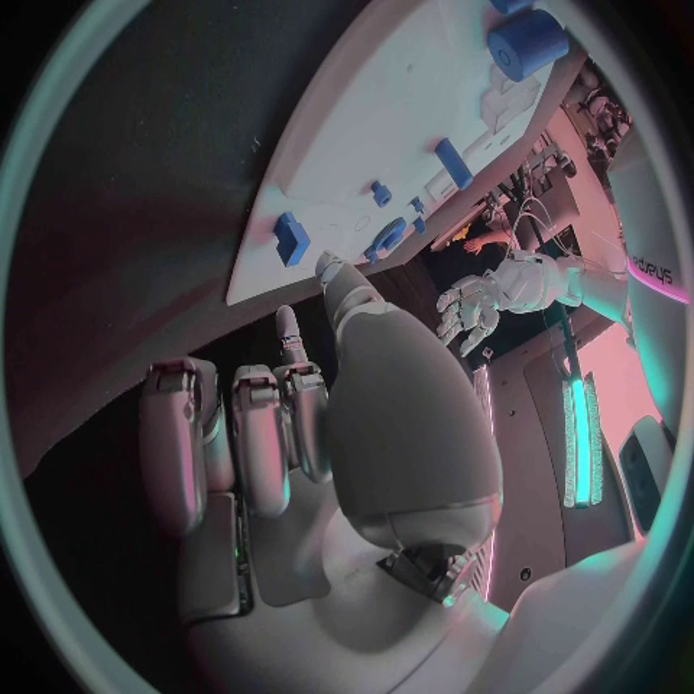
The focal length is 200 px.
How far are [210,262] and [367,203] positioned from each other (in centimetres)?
13.8

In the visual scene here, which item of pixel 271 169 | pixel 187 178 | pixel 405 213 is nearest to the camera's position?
pixel 187 178

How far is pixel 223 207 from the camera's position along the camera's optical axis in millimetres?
87

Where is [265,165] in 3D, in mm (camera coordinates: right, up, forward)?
(-41, 78, 83)

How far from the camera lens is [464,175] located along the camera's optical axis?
115mm

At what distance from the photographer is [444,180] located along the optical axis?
0.204m

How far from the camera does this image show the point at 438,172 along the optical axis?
0.619 feet

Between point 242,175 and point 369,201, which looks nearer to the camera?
point 242,175

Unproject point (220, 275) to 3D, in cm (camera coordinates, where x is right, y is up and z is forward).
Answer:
(-9.7, 4.6, 13.5)

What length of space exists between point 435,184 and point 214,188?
0.825 ft

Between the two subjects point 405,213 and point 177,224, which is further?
point 405,213

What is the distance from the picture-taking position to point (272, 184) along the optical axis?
9.2 centimetres

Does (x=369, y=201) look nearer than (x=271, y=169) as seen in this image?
No

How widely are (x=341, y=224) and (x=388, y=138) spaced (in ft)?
0.323

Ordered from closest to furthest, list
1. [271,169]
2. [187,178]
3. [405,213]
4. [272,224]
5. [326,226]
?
[187,178] → [271,169] → [272,224] → [326,226] → [405,213]

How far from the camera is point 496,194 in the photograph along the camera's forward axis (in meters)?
0.948

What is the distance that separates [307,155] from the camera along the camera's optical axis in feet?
0.247

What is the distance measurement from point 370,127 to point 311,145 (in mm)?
35

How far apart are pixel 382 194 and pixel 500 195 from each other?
1540mm

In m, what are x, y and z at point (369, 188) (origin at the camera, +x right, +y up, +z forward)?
(0.023, 0.102, 0.137)

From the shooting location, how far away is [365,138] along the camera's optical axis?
83mm

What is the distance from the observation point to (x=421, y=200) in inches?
9.85
